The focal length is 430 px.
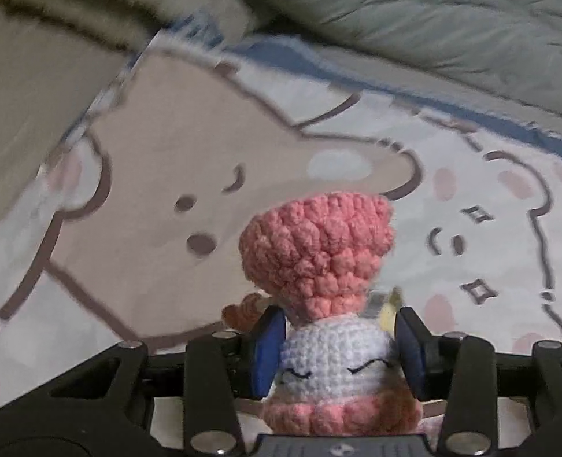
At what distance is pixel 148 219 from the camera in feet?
1.194

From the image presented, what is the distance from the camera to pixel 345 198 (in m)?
0.141

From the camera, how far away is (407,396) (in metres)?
0.115

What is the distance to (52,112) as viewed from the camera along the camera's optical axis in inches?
17.59

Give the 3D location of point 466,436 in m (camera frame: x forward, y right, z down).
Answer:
(0.060, 0.029, 0.034)

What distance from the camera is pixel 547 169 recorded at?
48.9 cm

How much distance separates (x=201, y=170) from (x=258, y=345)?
1.050 feet

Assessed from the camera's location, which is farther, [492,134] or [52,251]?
[492,134]

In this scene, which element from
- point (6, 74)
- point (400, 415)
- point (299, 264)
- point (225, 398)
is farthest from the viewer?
point (6, 74)

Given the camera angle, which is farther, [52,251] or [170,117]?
[170,117]

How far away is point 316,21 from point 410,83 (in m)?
0.175

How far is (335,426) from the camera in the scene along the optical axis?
0.355 feet

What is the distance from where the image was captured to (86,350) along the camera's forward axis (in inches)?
10.88

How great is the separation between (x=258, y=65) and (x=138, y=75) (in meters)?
0.145

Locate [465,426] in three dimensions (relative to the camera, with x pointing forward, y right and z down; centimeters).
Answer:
(6.3, 3.0, 3.4)

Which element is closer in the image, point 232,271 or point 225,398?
point 225,398

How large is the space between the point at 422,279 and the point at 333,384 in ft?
0.872

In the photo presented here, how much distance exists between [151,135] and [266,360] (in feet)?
1.165

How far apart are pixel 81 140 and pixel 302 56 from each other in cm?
30.5

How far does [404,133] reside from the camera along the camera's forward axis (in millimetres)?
478

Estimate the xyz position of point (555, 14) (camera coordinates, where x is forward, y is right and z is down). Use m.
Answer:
(0.696, 0.569, -0.460)

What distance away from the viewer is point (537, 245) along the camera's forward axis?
402 millimetres

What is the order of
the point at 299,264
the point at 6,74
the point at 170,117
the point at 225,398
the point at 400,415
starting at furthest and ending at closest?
the point at 6,74, the point at 170,117, the point at 299,264, the point at 400,415, the point at 225,398
